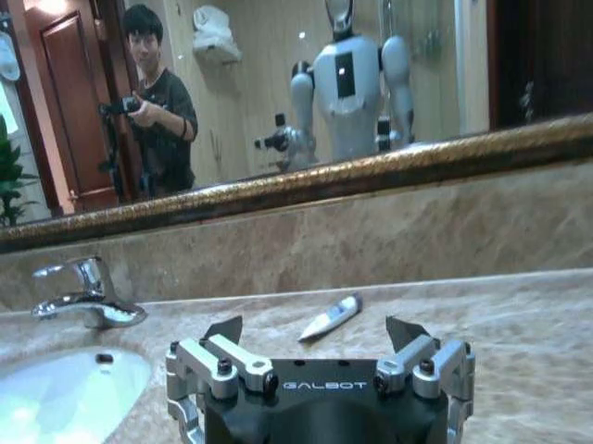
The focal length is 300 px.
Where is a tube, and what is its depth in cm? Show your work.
Pixel: (329, 319)
Edges: (299, 338), (361, 299)
Size in the image = sqrt((361 - 299)^2 + (338 - 299)^2) = 73 px
Physical size: about 11.1 cm
Distance from the camera = focal length * physical size / size in the image = 300 * 11.1 / 73 = 45.6 cm
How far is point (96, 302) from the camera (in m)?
0.589
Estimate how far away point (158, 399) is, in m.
0.398
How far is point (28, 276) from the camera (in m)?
0.784
